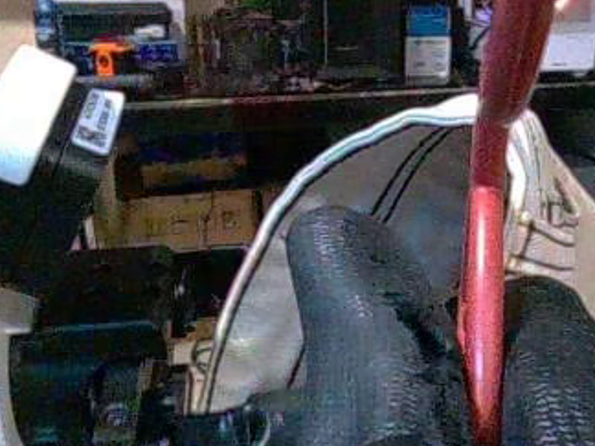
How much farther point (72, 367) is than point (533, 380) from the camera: 13.8 centimeters.
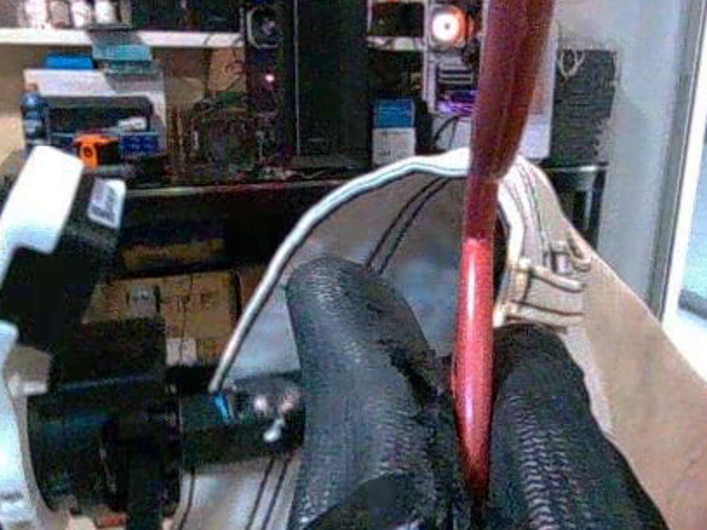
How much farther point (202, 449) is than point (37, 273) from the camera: 3.9 centimeters.
